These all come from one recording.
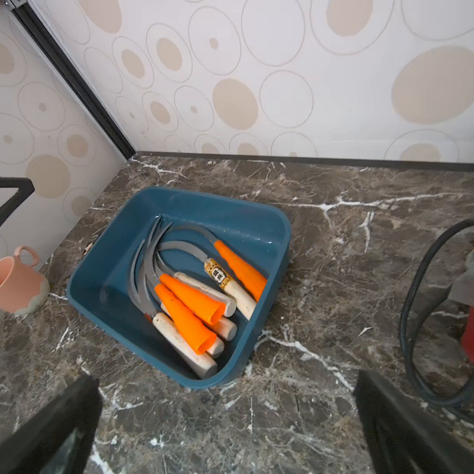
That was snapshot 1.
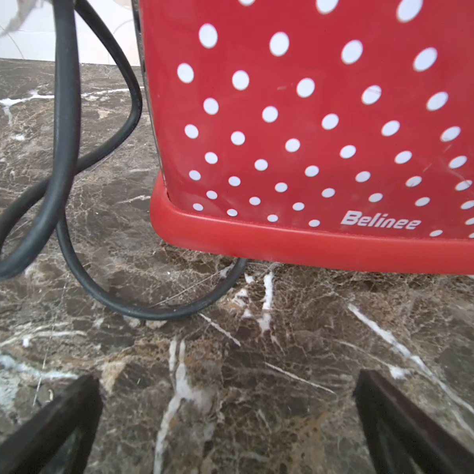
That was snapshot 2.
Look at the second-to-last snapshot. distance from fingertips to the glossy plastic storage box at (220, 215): 38.5 centimetres
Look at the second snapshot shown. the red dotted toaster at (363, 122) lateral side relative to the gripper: Right
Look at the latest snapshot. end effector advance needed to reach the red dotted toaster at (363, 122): 5.1 centimetres
